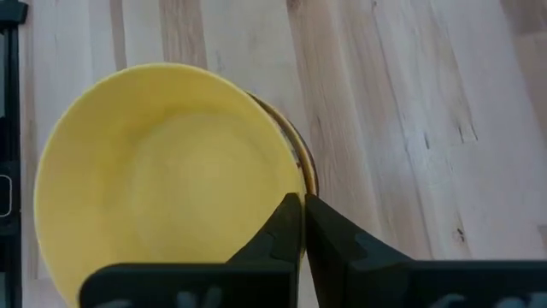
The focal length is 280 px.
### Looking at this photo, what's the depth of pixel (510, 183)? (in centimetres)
Roughly 21.3 centimetres.

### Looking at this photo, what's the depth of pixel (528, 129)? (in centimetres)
Roughly 21.5 centimetres.

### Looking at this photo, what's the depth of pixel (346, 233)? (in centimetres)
Roughly 7.2 centimetres.

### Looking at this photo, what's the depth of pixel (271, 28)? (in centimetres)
Roughly 26.8 centimetres.

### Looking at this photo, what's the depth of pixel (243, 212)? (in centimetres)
Roughly 14.5 centimetres.

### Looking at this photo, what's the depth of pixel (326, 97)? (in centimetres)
Roughly 24.9 centimetres.

